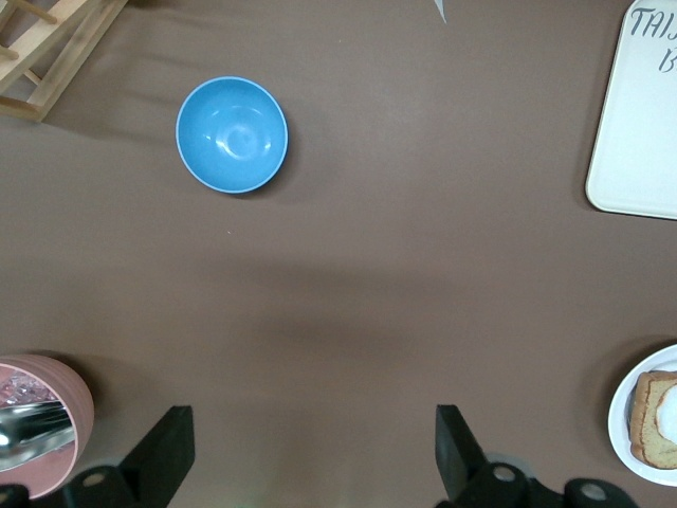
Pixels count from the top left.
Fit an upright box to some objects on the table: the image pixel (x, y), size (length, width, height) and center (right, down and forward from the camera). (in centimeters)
1. blue bowl: [232, 133]; [13.6, 13.1, 4.5]; [-13.2, -14.9, 52.6] cm

